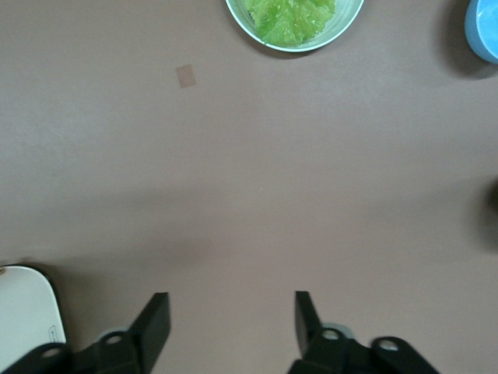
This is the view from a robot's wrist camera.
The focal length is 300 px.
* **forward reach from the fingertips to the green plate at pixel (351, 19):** 10.3 in.
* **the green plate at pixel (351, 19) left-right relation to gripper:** Right.
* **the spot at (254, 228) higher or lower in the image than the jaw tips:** Higher.
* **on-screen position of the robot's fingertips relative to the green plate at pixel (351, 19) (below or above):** Below.
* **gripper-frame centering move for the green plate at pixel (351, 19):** 5.7 in to the right, then 10.6 in up.
